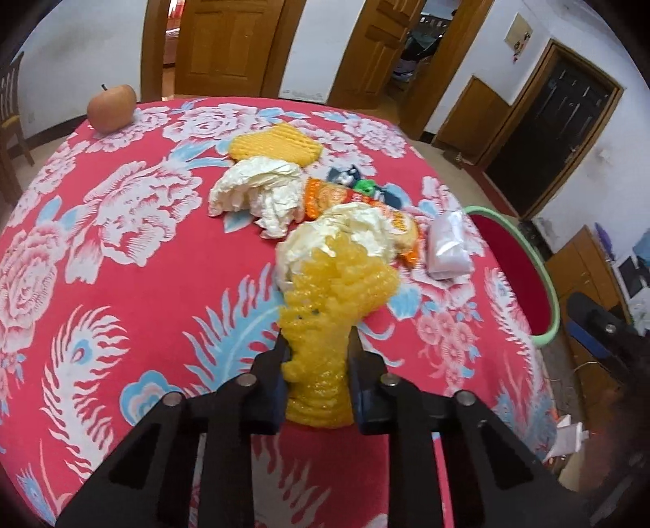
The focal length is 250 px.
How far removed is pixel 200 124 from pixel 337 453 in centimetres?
33.9

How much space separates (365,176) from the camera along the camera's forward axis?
0.825 ft

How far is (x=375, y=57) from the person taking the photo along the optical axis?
1561mm

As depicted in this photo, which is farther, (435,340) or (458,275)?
(458,275)

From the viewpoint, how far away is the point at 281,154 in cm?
20.4

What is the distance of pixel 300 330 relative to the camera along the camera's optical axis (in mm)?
102

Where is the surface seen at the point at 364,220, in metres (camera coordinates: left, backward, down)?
(-0.024, -0.139, -0.028)

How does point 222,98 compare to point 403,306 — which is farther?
point 222,98

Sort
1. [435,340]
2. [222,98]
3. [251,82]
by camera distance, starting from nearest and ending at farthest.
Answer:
[435,340] → [222,98] → [251,82]

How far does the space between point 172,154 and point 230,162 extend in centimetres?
6.4

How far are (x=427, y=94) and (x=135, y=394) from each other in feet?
8.13

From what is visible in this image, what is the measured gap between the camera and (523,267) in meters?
0.36

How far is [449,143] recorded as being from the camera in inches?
81.61

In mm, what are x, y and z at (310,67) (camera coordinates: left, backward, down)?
(80, -1269, -1347)

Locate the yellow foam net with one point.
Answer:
[325,309]

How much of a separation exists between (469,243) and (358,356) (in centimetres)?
22.2

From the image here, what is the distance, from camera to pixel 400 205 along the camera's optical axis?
212mm

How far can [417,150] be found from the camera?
185.2cm
